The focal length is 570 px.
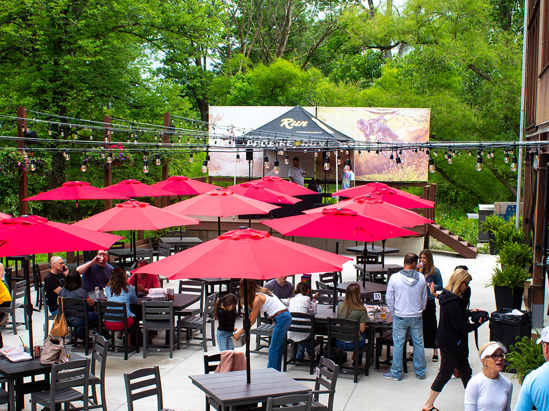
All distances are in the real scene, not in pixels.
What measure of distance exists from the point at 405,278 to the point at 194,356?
12.3 ft

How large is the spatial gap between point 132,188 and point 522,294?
974cm

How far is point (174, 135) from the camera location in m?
24.3

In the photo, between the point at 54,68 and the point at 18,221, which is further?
the point at 54,68

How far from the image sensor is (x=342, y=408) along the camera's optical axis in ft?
24.5

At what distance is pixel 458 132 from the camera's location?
28007 millimetres

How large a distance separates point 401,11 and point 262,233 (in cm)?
2761

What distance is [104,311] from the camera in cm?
940

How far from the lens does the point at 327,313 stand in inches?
366

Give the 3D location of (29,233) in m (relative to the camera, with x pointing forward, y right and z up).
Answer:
(7.73, -3.31, -0.38)

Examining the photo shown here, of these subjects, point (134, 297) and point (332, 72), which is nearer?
point (134, 297)

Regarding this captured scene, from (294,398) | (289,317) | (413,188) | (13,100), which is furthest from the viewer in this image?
(413,188)

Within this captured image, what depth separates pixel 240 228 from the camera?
6676 millimetres

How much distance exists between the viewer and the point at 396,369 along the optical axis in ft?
27.9

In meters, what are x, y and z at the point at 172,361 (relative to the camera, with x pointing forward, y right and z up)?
(9.31, -1.66, -2.53)

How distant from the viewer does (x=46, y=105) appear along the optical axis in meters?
24.4

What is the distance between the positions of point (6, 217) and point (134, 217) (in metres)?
2.36

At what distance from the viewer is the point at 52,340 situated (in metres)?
7.08

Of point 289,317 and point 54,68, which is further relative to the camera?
point 54,68

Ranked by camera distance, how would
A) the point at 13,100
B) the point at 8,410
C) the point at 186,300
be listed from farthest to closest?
1. the point at 13,100
2. the point at 186,300
3. the point at 8,410

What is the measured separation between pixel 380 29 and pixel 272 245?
25.7 m

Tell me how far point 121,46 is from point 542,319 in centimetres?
1951

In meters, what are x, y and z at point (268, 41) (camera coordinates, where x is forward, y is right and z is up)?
(41.00, -0.40, 11.71)
